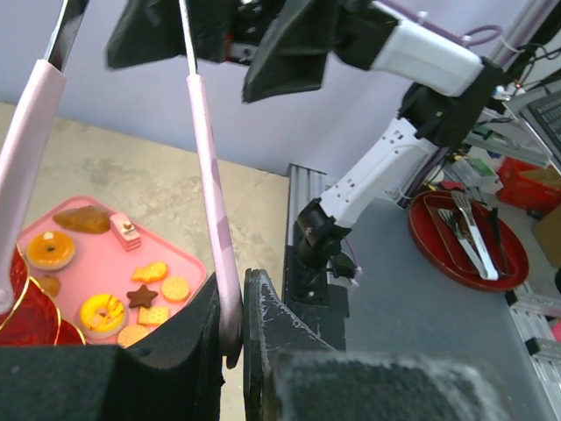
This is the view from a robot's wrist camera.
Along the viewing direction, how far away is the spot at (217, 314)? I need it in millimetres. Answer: 99mm.
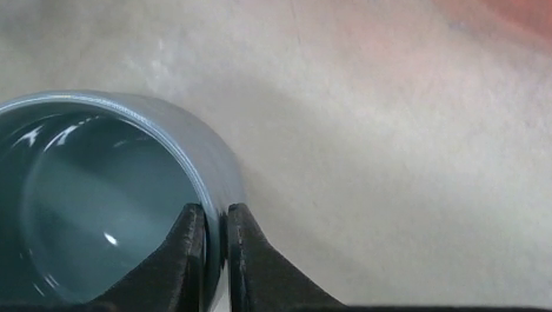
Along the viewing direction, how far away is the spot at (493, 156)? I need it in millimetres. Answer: 226mm.
